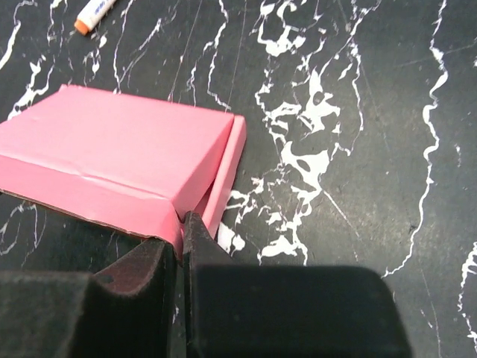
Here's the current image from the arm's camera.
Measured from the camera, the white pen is 24.6 centimeters away.
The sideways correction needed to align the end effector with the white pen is 7.4 centimeters to the left.
